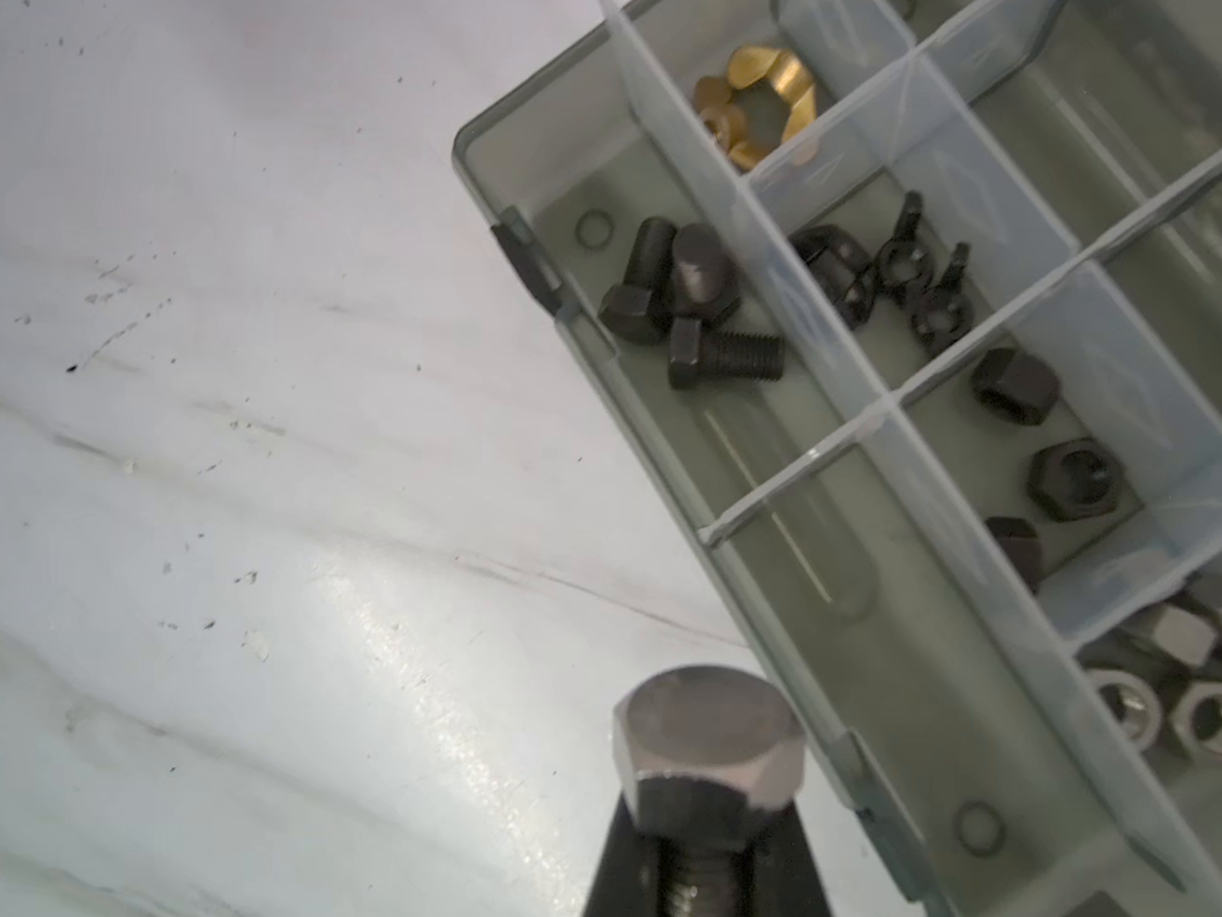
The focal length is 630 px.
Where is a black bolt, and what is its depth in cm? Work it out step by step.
Position in the image: (711, 354)
Endpoints: (668, 353), (783, 353)
Span in pixels = 783 − 668 = 115 px
Real span ≈ 3.9 cm
Distance = focal length × real span ÷ span in pixels = 630 × 3.9 ÷ 115 = 21.4 cm
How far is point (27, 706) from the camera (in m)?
0.253
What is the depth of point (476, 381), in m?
0.246
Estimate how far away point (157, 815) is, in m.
0.240
